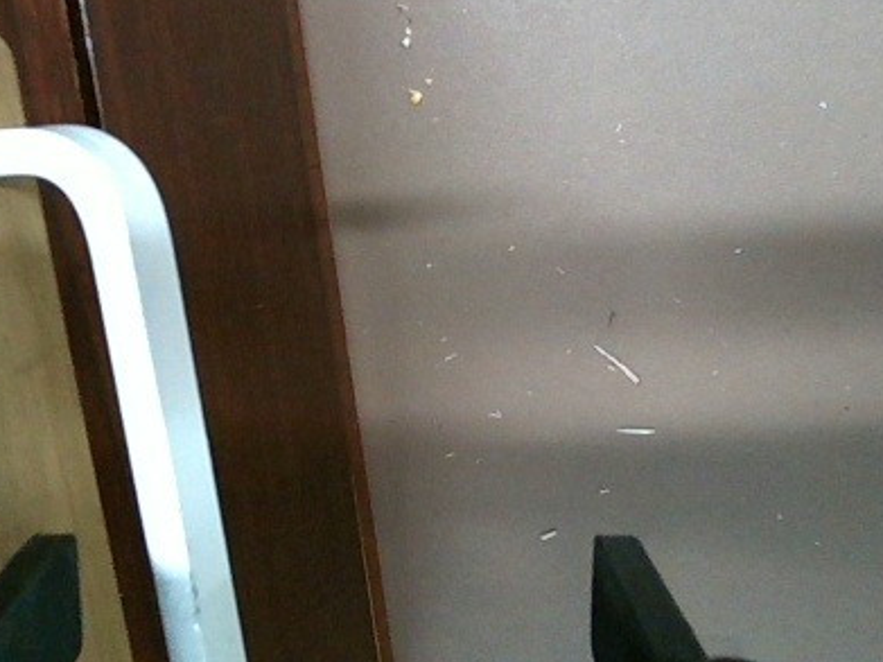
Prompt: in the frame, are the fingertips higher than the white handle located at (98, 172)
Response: No.

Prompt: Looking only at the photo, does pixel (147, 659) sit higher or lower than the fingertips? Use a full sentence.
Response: Pixel (147, 659) is lower in the photo.

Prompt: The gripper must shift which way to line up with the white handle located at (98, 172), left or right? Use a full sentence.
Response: With the gripper as reference, the white handle located at (98, 172) sits to the left.

